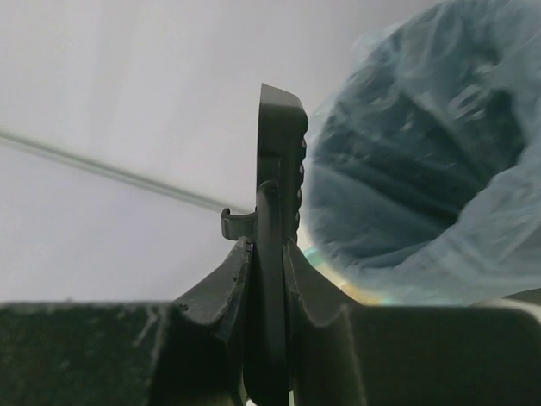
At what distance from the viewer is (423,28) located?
28.2 centimetres

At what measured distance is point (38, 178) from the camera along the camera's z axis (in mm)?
854

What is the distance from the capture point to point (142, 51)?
55.0cm

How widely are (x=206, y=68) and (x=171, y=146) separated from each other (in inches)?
11.56

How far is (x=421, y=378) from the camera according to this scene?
30mm

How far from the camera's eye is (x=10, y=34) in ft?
1.863

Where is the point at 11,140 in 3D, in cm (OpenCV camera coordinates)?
(-66.8, -16.2, 85.8)

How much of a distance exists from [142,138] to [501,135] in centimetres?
71.3

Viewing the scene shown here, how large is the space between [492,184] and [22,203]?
0.973 metres

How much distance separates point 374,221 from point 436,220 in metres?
0.092

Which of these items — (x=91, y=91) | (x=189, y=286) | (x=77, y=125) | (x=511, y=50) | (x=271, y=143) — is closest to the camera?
(x=271, y=143)

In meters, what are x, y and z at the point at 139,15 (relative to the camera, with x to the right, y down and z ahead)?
(-0.193, -0.277, 0.491)

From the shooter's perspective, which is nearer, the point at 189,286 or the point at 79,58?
the point at 79,58

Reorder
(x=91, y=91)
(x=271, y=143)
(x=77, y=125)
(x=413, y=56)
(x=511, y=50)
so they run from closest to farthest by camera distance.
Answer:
(x=271, y=143)
(x=511, y=50)
(x=413, y=56)
(x=91, y=91)
(x=77, y=125)

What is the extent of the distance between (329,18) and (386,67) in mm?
167

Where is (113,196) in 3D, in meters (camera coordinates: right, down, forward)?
(-0.439, -0.017, 0.932)

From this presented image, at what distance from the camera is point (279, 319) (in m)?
0.100

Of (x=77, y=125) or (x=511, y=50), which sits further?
(x=77, y=125)

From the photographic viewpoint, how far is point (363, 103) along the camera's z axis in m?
0.351

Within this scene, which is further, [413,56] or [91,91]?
[91,91]

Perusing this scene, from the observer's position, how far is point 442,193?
40.5 centimetres

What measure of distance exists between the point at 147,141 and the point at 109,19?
1.073 ft

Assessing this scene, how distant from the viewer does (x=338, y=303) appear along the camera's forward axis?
7.8 centimetres
